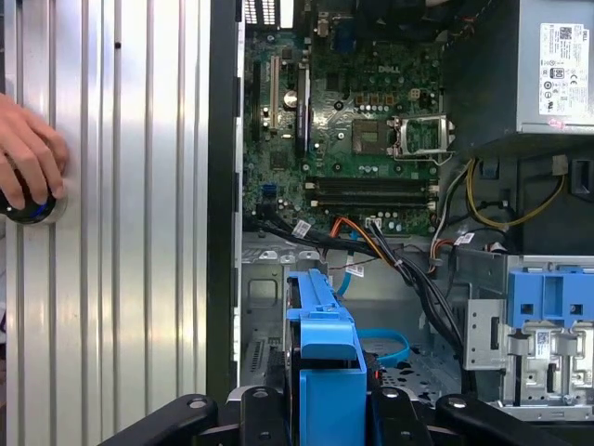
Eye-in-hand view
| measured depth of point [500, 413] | 10.7 cm |
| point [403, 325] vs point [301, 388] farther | point [403, 325] |
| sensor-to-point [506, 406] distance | 31.2 cm |
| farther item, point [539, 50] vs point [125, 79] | point [125, 79] |
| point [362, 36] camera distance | 39.9 cm |
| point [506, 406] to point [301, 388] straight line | 28.2 cm |
